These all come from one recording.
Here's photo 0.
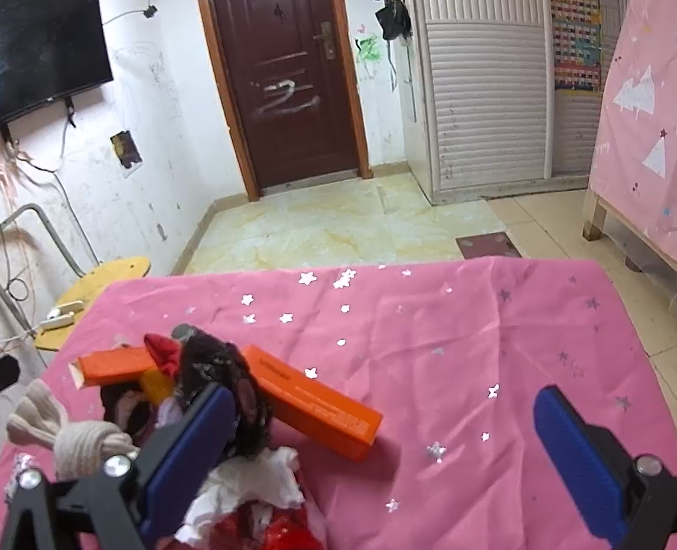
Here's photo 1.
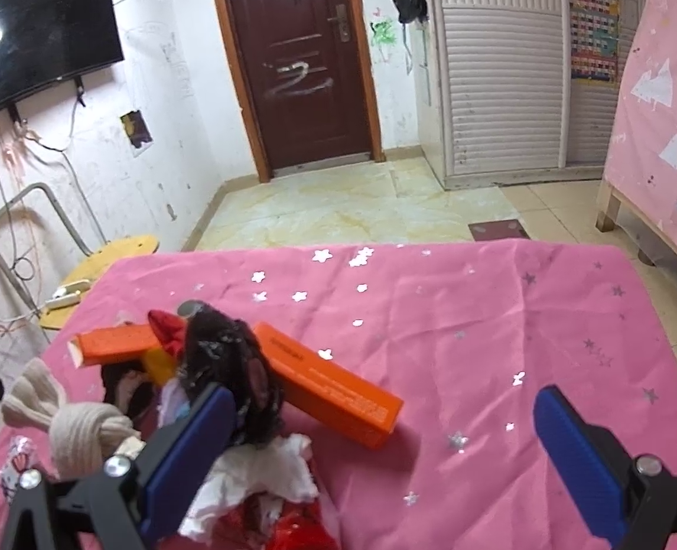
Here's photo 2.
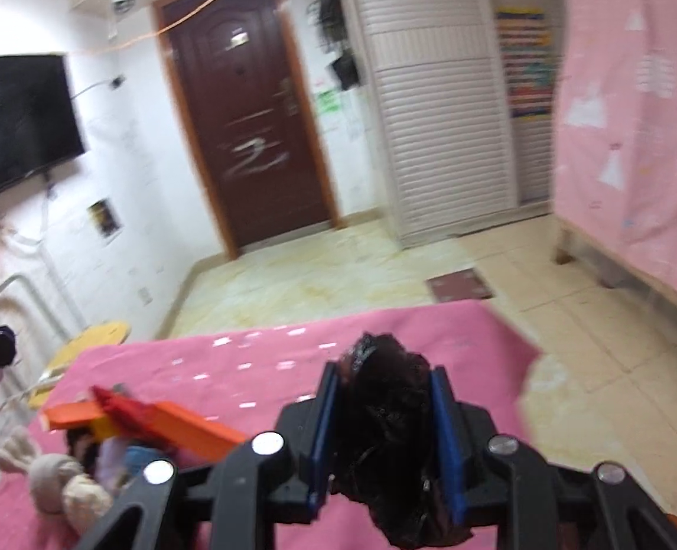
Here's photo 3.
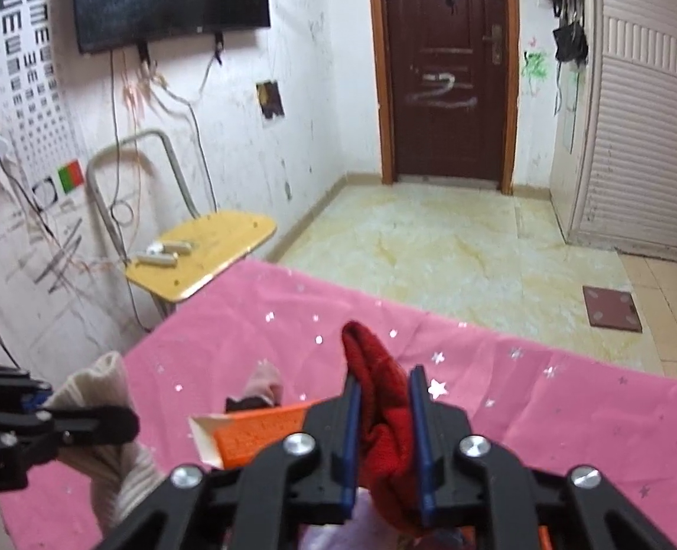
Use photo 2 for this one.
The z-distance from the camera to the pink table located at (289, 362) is thirteen inches.
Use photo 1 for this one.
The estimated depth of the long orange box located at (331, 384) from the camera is seven inches.
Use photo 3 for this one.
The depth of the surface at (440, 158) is ninety-three inches.
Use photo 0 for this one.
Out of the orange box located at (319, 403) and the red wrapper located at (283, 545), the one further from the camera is the orange box.
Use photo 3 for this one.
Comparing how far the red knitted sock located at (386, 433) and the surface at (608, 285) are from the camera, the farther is the surface at (608, 285).
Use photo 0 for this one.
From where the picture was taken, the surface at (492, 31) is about fifty-six inches away.
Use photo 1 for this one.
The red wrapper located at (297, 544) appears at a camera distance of five inches.
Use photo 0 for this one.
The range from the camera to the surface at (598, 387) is seven inches.
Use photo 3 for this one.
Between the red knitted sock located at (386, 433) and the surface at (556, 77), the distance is ninety-four inches.
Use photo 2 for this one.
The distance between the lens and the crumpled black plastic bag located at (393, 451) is four inches.
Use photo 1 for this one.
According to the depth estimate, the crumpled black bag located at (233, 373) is six inches from the camera.
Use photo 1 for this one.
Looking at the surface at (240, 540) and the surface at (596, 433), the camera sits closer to the surface at (596, 433).
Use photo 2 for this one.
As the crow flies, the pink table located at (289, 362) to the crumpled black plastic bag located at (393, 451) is ten inches.
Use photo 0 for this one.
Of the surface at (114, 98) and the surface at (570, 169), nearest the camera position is the surface at (114, 98).
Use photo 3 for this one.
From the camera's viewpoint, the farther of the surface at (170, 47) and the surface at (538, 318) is the surface at (538, 318).
